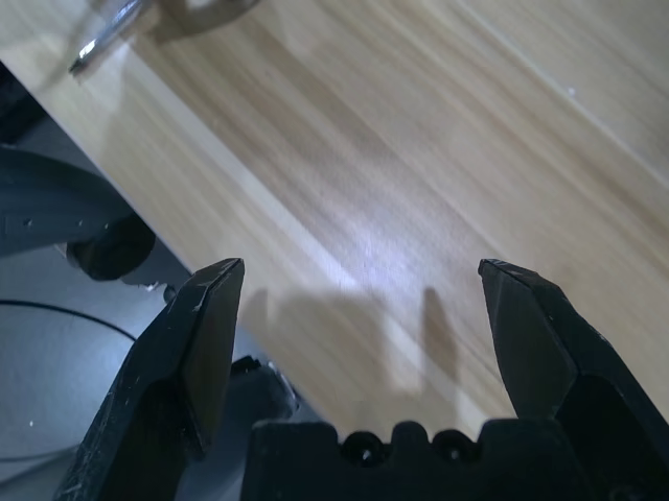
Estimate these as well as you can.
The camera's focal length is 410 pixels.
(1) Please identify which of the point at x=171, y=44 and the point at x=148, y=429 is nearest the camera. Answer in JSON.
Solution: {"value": "point at x=148, y=429"}
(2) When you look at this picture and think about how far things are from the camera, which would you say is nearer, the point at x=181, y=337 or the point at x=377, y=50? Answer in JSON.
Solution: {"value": "point at x=181, y=337"}
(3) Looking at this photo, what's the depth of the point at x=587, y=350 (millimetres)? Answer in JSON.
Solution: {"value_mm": 81}
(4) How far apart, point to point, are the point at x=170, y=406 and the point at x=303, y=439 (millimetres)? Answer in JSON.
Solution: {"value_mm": 35}
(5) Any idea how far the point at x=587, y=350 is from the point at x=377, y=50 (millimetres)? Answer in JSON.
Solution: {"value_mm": 176}
